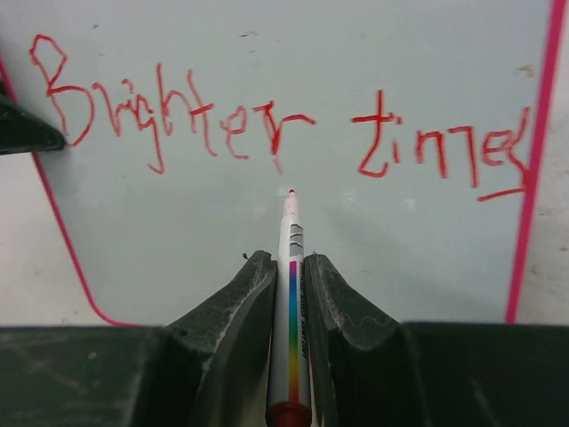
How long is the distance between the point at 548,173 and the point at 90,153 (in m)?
0.37

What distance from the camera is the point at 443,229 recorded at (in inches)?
8.35

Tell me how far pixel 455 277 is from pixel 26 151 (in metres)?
0.30

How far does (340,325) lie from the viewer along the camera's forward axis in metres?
0.08

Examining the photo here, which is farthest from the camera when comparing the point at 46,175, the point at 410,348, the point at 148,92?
the point at 46,175

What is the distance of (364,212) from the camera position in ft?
0.74

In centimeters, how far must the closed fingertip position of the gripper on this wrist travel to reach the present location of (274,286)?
2.8

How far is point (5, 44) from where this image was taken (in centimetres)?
26.9

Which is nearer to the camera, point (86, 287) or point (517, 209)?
point (517, 209)

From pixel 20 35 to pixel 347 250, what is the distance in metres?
0.26

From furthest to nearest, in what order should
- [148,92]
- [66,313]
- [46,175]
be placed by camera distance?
[66,313], [46,175], [148,92]

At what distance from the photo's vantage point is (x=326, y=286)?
102 millimetres

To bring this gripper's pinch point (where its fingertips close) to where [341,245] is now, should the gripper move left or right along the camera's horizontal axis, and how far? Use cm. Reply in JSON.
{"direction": "right", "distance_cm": 3.4}

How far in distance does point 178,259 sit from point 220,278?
36 mm

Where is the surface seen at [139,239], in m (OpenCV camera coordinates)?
(-0.112, 0.020, 0.302)

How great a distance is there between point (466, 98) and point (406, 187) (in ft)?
0.18

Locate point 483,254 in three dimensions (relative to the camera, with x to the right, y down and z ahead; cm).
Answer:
(11.1, 2.3, 21.0)

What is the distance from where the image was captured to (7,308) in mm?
441

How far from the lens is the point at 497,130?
182 millimetres

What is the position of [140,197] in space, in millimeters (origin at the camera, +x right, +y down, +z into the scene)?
(-105, -12, 283)

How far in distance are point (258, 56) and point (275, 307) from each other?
0.15m

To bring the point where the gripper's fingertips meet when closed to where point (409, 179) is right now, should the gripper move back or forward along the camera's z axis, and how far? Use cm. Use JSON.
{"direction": "forward", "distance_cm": 5.8}

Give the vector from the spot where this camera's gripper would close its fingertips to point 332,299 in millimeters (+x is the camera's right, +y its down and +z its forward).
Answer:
(10, 3, -56)

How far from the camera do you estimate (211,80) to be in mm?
227

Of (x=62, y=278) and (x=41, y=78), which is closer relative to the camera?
(x=41, y=78)

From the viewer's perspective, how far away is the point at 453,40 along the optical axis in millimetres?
174

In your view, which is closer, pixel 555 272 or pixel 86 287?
pixel 555 272
